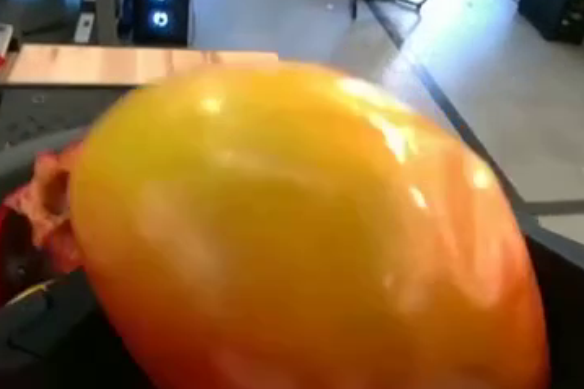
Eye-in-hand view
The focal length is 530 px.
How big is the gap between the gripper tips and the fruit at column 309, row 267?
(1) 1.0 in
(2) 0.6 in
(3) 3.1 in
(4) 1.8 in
(4) 1.8 in
